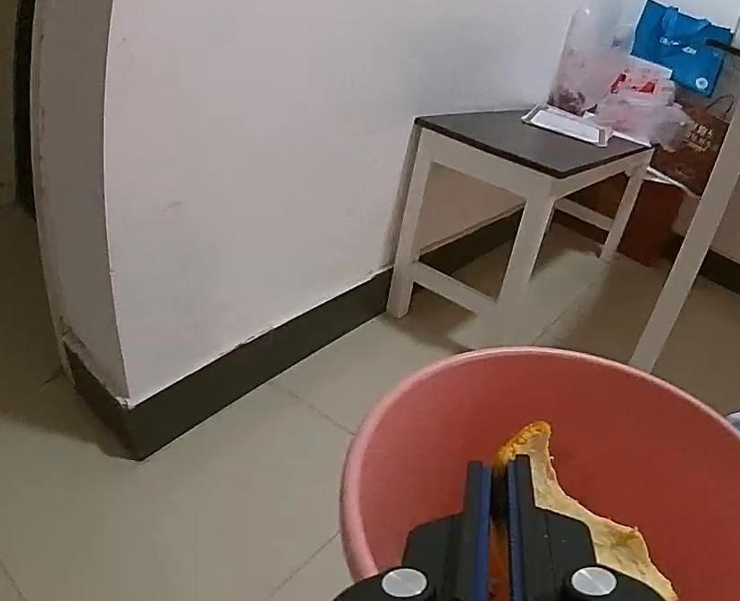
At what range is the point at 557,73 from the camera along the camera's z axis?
1.48m

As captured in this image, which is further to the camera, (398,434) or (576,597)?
(398,434)

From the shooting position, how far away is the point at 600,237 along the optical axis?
184.4 centimetres

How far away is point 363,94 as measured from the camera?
893 millimetres

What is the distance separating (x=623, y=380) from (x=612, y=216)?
5.460ft

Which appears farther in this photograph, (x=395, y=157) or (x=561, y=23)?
(x=561, y=23)

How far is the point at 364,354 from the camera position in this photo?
1.15 meters

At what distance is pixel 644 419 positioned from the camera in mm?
292

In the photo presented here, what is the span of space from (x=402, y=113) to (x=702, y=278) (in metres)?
1.40

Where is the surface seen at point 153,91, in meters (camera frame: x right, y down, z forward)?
(-0.271, -0.247, 0.595)

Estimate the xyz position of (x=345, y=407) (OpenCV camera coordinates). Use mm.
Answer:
(-48, 195, 1004)

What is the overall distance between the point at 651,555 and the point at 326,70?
0.77m

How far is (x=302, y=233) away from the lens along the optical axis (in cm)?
94.5

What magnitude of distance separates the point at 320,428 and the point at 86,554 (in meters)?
0.47

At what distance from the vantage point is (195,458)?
2.798ft

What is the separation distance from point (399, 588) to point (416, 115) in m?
1.06

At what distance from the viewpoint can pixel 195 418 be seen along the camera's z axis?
896 millimetres

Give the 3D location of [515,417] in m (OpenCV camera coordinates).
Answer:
(0.086, 0.070, 0.317)

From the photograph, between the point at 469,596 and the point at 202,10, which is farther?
the point at 202,10

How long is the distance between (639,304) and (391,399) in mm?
1501

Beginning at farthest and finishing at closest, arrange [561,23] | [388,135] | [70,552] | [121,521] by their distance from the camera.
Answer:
1. [561,23]
2. [388,135]
3. [121,521]
4. [70,552]

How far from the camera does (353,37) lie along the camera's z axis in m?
0.81

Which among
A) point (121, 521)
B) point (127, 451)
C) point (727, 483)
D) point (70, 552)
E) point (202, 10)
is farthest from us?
point (127, 451)
